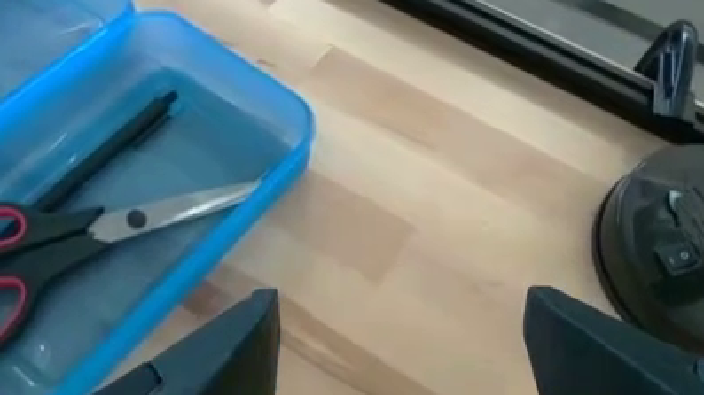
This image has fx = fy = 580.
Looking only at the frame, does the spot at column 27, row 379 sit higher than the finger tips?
No.
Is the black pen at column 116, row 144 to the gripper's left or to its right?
Left, judging by the image.
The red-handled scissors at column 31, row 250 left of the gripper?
Yes.
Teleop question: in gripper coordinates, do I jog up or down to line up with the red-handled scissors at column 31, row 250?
The gripper should go down.
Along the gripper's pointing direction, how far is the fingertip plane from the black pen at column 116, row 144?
0.228 meters in the pointing direction.
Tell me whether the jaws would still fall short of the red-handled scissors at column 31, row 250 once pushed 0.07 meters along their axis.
Yes.
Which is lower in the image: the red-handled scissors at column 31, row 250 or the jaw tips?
In the image, the jaw tips appear lower than the red-handled scissors at column 31, row 250.
